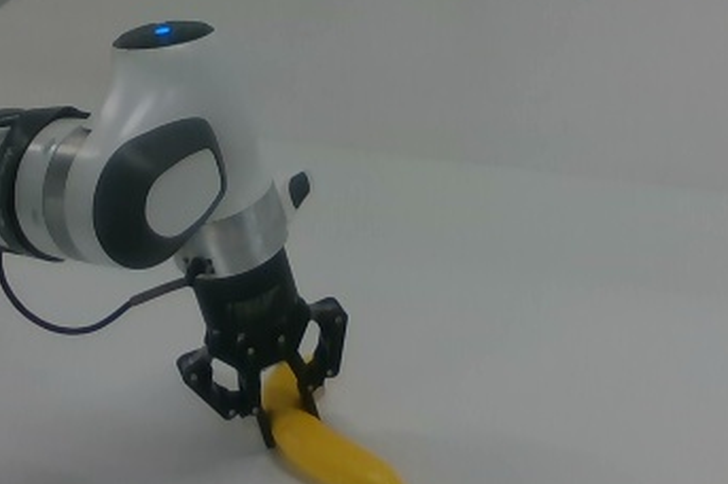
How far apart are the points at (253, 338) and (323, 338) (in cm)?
6.2
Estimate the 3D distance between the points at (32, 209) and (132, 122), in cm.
8.5
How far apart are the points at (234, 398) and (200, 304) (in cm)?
9.7
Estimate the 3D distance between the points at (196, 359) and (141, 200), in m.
0.219
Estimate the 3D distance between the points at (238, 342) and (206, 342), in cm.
2.7
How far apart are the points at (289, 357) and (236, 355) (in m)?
0.041
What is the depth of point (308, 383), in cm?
100.8
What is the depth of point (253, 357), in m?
0.974
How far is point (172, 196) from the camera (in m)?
0.815
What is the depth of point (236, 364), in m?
0.982
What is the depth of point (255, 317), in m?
0.939
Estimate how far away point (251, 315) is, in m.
0.938
